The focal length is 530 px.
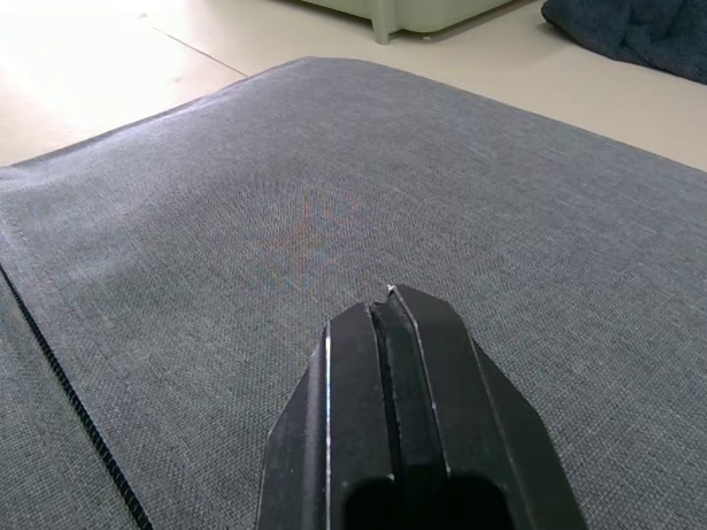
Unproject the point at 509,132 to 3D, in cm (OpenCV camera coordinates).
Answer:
(5.5, -4.7, 19.0)

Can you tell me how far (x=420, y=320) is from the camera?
7.3 centimetres

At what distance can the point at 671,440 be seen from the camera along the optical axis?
96 mm

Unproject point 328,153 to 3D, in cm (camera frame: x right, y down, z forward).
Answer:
(-0.9, -3.8, 18.2)

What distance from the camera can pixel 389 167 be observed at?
0.174 m

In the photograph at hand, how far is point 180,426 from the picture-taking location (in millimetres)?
99

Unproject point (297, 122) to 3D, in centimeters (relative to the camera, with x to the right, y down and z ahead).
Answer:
(-2.2, -5.4, 20.2)

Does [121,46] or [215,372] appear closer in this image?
[215,372]

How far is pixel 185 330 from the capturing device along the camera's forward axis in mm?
121

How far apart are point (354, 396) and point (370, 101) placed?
0.580ft

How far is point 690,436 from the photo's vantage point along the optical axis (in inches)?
3.79

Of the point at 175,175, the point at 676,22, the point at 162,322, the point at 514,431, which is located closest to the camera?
the point at 514,431

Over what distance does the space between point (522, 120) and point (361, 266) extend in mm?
103

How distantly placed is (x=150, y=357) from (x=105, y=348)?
12 millimetres

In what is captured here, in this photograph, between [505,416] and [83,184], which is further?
[83,184]

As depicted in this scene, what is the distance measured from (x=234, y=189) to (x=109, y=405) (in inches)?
2.94

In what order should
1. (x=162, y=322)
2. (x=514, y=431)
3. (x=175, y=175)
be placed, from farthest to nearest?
(x=175, y=175) > (x=162, y=322) > (x=514, y=431)

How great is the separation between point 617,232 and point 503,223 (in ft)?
0.097

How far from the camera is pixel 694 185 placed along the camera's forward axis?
6.41 inches

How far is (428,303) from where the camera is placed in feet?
0.266

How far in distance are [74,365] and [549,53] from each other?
0.345m

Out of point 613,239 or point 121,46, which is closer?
point 613,239

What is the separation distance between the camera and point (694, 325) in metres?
0.117
